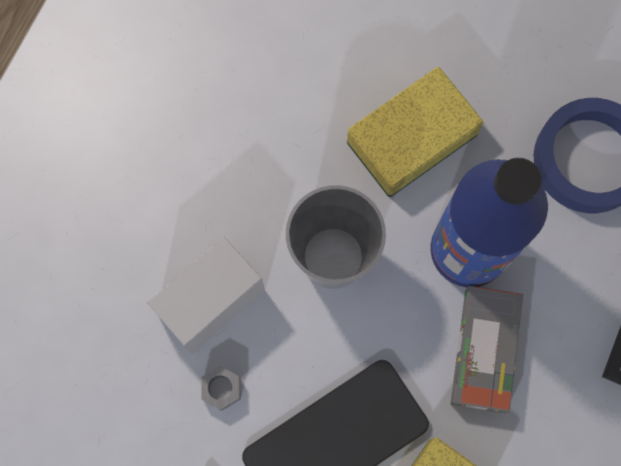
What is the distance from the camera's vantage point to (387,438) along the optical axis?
856mm

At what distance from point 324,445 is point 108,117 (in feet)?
1.17

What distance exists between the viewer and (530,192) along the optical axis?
68.4cm

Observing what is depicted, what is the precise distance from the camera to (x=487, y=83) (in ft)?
3.08

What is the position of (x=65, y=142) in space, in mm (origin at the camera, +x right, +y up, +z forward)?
(-224, 83, 925)

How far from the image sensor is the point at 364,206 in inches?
32.65

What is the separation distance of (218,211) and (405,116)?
0.611 ft

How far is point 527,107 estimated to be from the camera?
36.72 inches

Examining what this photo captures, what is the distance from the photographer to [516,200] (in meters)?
0.68

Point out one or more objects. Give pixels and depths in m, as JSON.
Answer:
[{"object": "nut", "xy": [211, 379], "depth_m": 0.858}, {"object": "sponge", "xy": [413, 131], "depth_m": 0.890}]

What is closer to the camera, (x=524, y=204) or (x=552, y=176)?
(x=524, y=204)

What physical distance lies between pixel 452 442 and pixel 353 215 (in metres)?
0.21

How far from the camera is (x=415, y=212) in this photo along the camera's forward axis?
910mm

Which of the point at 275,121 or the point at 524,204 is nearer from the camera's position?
the point at 524,204

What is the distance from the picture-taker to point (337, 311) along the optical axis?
2.917ft

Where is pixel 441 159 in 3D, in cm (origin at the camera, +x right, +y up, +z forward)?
(11.9, 6.6, 91.5)

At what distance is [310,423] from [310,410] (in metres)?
0.01

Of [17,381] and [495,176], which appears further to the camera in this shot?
[17,381]
